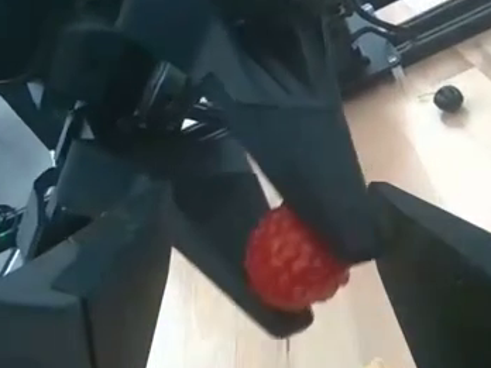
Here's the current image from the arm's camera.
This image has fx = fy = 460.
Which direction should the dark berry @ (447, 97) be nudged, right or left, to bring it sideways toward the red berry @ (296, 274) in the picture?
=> Left.
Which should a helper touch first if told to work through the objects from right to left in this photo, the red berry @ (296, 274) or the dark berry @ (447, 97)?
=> The dark berry.
